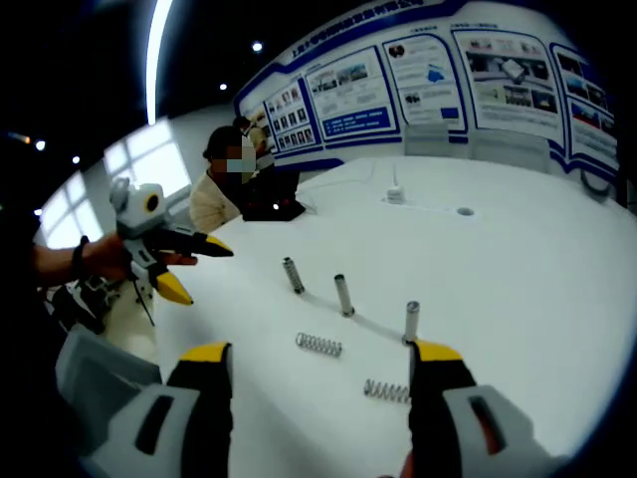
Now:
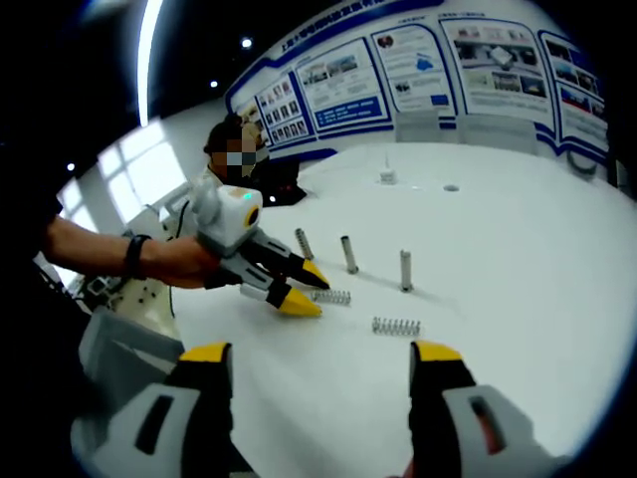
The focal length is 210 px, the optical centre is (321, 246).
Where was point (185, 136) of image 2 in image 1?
[192, 138]
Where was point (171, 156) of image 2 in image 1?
[177, 158]
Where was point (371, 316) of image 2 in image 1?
[364, 377]
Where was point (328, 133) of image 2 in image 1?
[335, 143]
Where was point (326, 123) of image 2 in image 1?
[334, 133]
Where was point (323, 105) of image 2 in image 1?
[332, 113]
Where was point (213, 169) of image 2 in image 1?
[211, 175]
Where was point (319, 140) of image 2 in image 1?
[326, 150]
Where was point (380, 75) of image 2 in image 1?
[390, 85]
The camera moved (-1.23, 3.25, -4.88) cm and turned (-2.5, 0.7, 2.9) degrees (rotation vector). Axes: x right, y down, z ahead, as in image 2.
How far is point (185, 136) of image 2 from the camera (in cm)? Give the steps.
In image 1: (192, 138)
Lens distortion: too large to triangulate
Depth by eye ≈ 316.5 cm
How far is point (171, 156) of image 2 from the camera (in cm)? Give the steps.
In image 1: (177, 158)
Lens distortion: too large to triangulate
Depth by eye ≈ 308.8 cm
